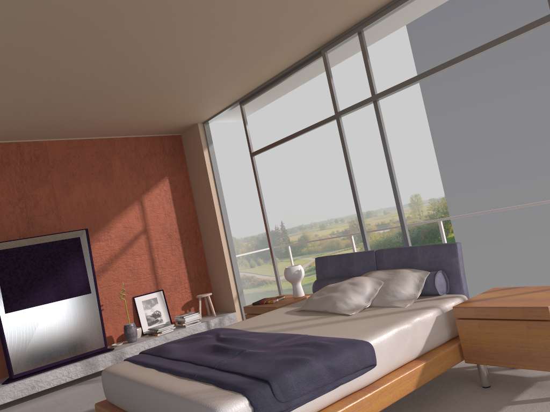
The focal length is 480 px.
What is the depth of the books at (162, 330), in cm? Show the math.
Endpoints: (145, 333), (175, 327)
True span ≈ 41.4 cm
Span in pixels = √((175 - 145)² + (333 - 327)²) = 31 px
Distance from the camera = focal length · true span / span in pixels = 480 · 41.4 / 31 = 641.0 cm
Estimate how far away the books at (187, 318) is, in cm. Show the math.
Endpoints: (174, 320), (199, 315)
True span ≈ 36.1 cm
Span in pixels = √((199 - 174)² + (320 - 315)²) = 25 px
Distance from the camera = focal length · true span / span in pixels = 480 · 36.1 / 25 = 693.1 cm
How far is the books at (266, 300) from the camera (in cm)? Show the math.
Endpoints: (252, 303), (284, 298)
True span ≈ 36.6 cm
Span in pixels = √((284 - 252)² + (303 - 298)²) = 32 px
Distance from the camera = focal length · true span / span in pixels = 480 · 36.6 / 32 = 549.0 cm
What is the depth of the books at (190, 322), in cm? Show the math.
Endpoints: (177, 325), (200, 321)
True span ≈ 33.8 cm
Span in pixels = √((200 - 177)² + (325 - 321)²) = 23 px
Distance from the camera = focal length · true span / span in pixels = 480 · 33.8 / 23 = 705.4 cm
